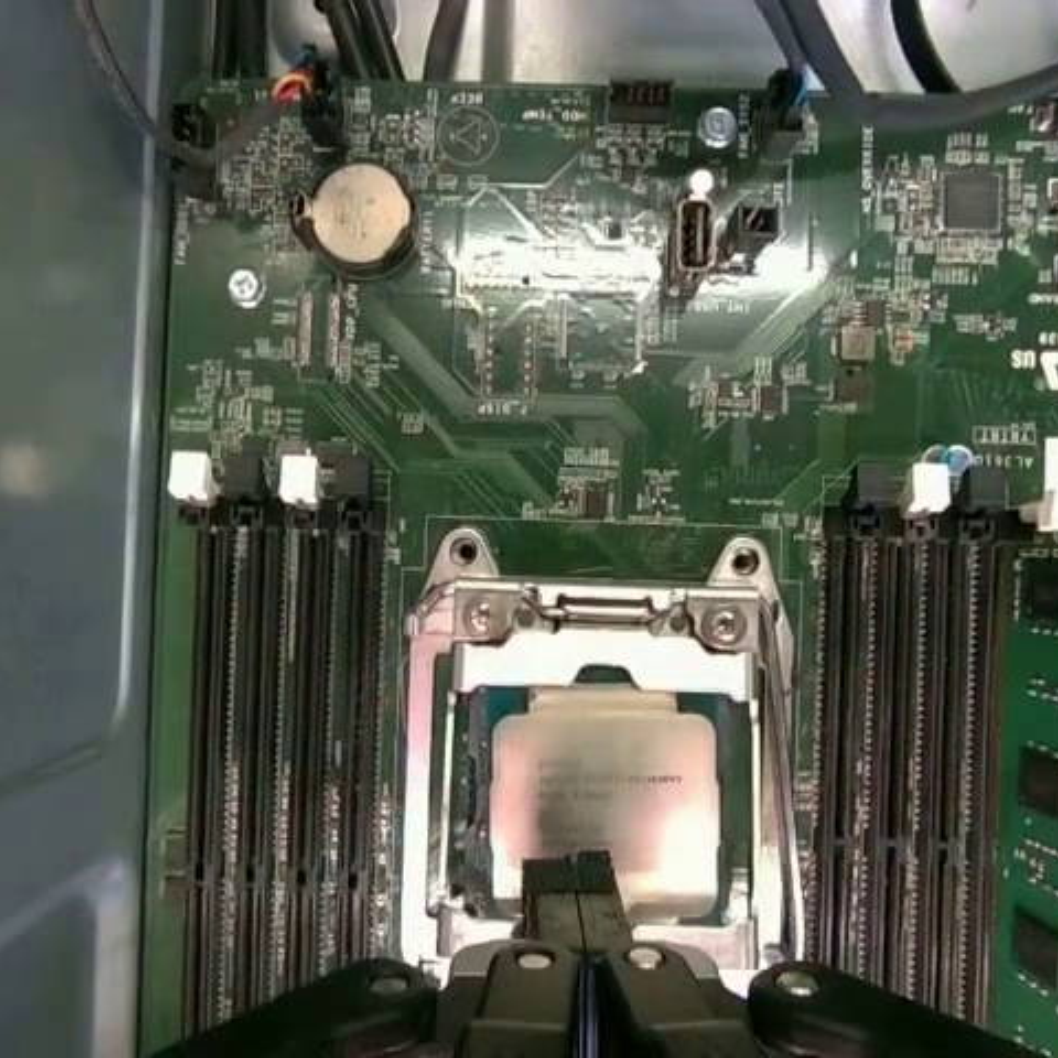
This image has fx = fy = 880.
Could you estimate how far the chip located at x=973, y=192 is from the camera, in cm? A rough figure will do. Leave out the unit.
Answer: 18
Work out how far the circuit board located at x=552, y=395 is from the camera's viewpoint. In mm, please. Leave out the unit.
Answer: 176
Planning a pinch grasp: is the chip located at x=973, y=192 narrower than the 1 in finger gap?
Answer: yep
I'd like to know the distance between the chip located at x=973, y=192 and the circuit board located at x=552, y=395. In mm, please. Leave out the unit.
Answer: 95
